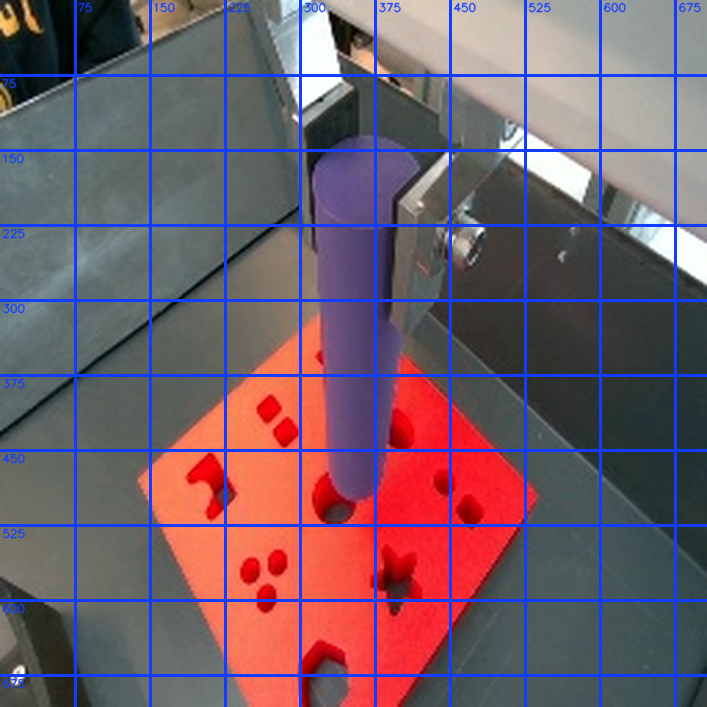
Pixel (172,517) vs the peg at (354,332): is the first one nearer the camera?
No
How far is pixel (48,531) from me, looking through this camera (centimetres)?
Estimated at 38.3 cm.
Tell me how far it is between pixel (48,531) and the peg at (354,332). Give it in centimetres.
Roughly 37.9 cm.
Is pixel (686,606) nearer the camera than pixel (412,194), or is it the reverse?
Pretty sure it's pixel (412,194).
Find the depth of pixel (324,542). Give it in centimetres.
The camera is 32.1 cm from pixel (324,542).
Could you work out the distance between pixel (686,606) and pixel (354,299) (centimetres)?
Around 36.7 cm.
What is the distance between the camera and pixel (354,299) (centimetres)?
13.8 cm, roughly.
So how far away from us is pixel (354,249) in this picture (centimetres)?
Estimated at 12.5 cm.
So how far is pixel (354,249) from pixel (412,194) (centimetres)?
I'd say 2.0 cm.
